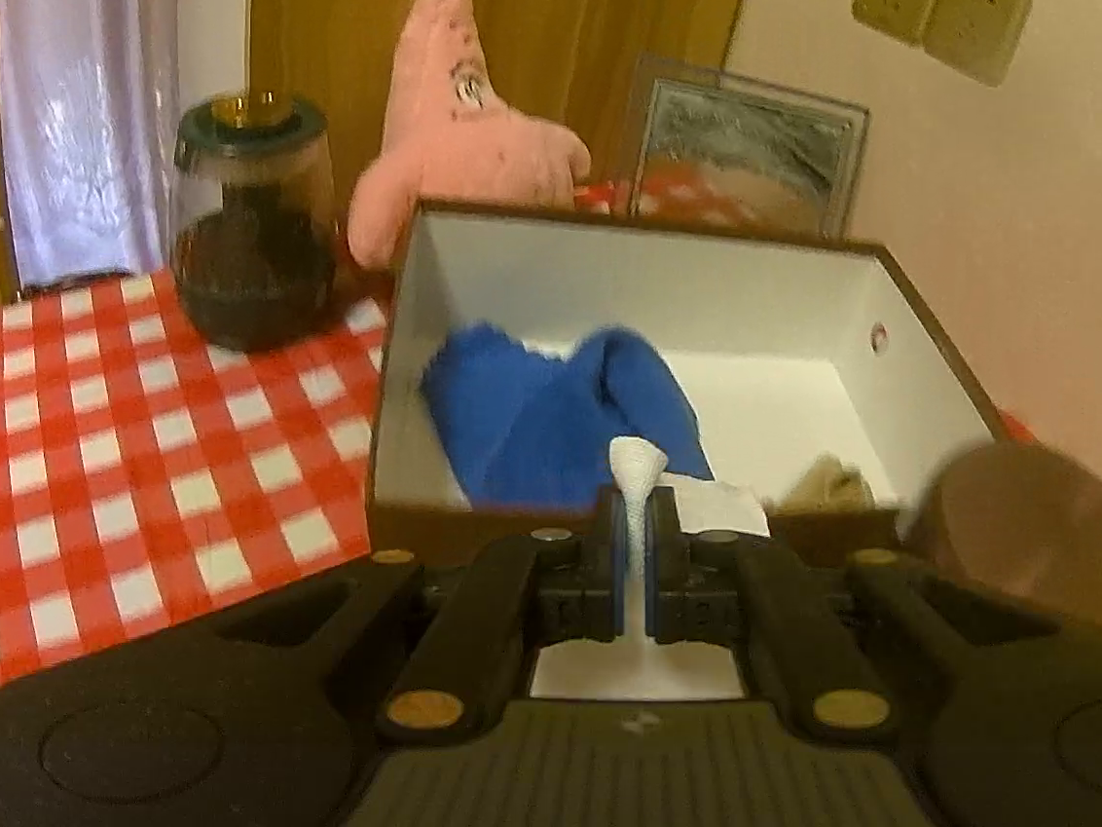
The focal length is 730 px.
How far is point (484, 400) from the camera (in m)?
0.452
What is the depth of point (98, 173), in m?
1.083
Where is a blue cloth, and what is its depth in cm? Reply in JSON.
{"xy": [526, 427], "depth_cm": 40.3}
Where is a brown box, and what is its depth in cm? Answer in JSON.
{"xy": [796, 347], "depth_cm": 57.3}
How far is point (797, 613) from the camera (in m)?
0.078
